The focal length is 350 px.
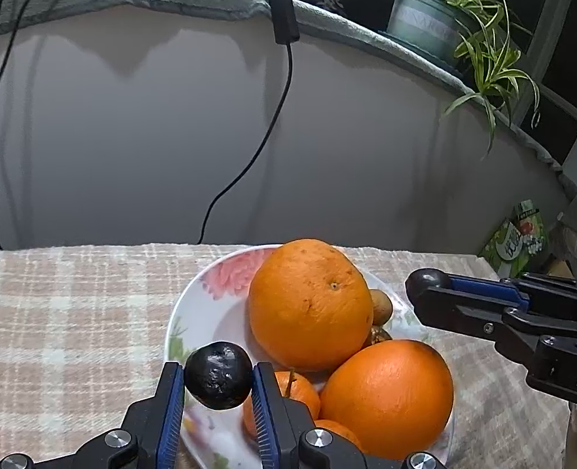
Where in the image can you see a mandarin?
(296,394)

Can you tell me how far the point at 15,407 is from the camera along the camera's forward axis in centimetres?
11.3

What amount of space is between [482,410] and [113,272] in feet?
0.996

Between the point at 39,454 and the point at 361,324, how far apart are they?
0.174m

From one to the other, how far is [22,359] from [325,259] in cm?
17.2

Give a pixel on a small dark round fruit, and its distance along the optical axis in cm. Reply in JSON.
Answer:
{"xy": [220, 383], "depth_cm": 10.4}

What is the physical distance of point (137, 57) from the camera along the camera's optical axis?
267mm

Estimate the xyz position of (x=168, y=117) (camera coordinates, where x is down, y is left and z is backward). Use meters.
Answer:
(-0.121, 0.114, -0.321)

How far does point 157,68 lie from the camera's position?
0.928 feet

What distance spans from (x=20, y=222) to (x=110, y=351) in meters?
0.271

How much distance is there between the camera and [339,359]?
0.169 metres

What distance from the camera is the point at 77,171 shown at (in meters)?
0.311

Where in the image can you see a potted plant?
(450, 5)

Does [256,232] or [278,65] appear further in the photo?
[256,232]

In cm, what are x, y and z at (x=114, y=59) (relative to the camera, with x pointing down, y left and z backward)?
(-16.6, 14.7, -25.9)

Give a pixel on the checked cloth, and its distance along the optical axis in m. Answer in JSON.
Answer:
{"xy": [0, 332], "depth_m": 0.136}

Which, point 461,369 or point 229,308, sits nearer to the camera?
point 229,308

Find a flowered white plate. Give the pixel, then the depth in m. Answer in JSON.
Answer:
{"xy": [203, 281], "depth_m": 0.184}

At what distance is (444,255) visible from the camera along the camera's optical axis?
0.404 m

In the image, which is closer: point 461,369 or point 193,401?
point 193,401

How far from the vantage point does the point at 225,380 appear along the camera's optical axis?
0.105 m

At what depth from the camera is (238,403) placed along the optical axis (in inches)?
4.23
